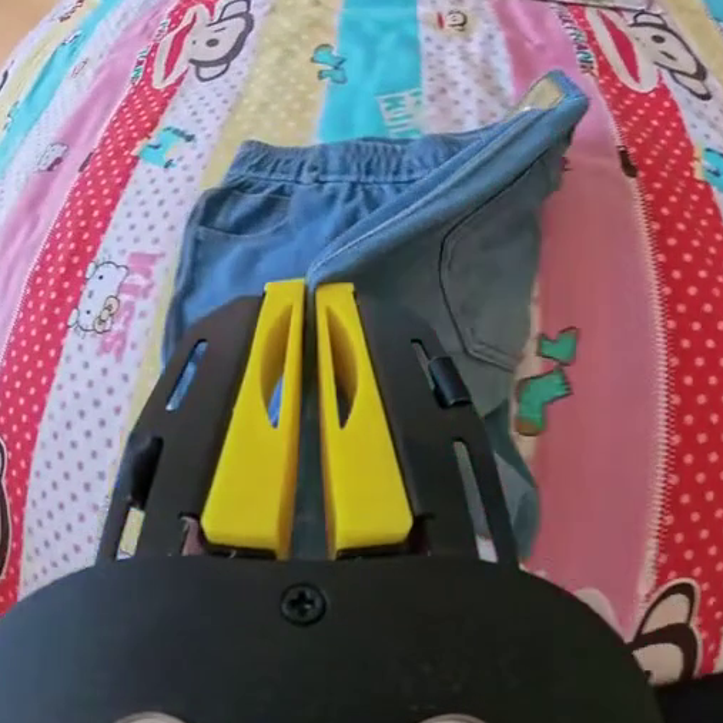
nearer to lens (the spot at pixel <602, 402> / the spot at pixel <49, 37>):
The spot at pixel <602, 402>
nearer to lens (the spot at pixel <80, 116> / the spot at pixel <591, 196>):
The spot at pixel <591, 196>
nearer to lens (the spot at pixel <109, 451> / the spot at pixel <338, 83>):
The spot at pixel <109, 451>
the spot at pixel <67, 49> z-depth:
510 mm
